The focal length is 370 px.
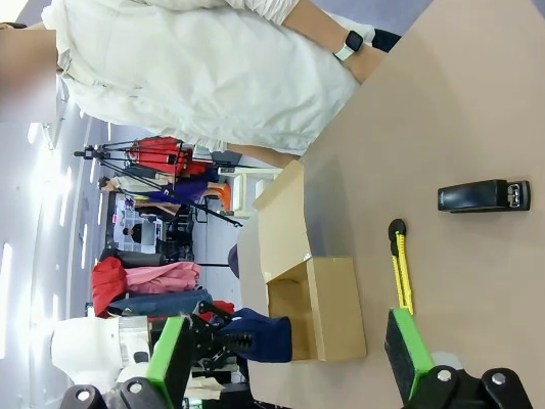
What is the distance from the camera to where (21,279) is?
3.491 m

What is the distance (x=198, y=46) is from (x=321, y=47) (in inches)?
9.75

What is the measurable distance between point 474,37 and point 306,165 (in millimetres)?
508

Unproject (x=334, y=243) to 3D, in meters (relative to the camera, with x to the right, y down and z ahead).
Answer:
(0.123, 0.078, 0.722)

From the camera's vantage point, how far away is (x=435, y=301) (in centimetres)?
46.3

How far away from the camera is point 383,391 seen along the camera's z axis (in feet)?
1.777

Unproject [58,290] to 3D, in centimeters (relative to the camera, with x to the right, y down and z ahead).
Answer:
(-346.7, 137.2, 519.6)

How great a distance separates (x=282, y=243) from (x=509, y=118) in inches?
19.63

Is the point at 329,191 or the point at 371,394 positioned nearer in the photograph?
the point at 371,394

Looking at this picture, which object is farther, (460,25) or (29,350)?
(29,350)

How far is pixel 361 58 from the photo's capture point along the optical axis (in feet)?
2.352

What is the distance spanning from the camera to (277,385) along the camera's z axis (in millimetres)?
955

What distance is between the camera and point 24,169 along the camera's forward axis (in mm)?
3580

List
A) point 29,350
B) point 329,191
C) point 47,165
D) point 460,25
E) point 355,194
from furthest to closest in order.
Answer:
point 47,165 → point 29,350 → point 329,191 → point 355,194 → point 460,25

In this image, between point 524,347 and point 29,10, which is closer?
point 524,347

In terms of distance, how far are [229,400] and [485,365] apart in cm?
300.5

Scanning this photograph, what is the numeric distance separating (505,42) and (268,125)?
1.754 ft

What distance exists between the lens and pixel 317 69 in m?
0.717

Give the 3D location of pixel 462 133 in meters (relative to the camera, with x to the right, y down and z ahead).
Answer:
(0.246, -0.094, 0.431)

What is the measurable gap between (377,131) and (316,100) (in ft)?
0.669

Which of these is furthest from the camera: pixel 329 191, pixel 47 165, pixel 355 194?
pixel 47 165

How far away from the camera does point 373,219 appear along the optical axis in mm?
607

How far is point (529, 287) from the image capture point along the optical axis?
1.072 ft
